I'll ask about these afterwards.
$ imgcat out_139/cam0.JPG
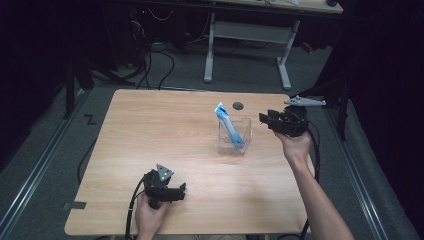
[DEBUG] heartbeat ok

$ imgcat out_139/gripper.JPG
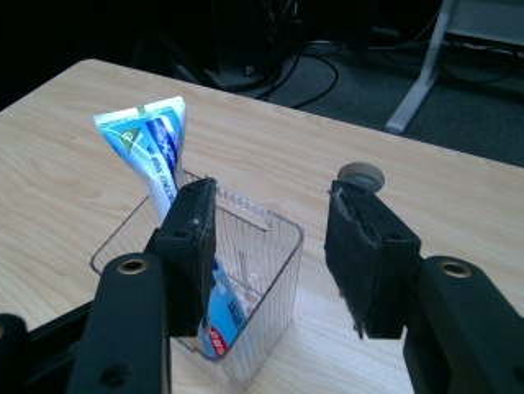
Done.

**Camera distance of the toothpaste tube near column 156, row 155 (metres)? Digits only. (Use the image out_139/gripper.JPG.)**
0.215

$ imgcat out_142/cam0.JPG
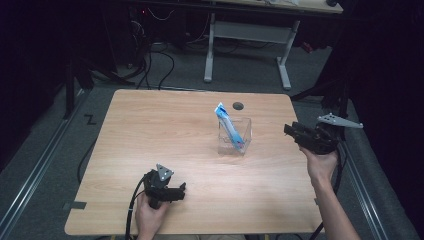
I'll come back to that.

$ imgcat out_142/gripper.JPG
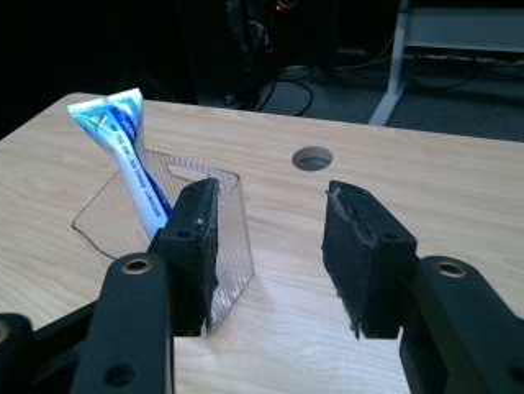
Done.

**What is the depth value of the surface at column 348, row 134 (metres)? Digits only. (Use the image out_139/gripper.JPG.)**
0.443

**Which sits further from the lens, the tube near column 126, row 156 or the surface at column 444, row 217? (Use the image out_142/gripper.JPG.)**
surface at column 444, row 217

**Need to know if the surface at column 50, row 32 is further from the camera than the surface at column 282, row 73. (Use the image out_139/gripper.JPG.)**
No.

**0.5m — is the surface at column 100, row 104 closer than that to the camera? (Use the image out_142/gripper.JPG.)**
Yes.

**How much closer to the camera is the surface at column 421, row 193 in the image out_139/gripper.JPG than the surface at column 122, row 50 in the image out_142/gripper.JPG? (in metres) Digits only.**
0.830

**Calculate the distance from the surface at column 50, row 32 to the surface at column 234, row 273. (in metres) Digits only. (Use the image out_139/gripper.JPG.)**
0.955

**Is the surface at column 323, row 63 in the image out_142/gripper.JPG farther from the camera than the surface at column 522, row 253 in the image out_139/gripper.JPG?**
Yes.

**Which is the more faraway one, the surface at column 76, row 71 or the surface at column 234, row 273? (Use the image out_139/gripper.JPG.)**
surface at column 76, row 71

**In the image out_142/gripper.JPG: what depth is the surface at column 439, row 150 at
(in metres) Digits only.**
0.425

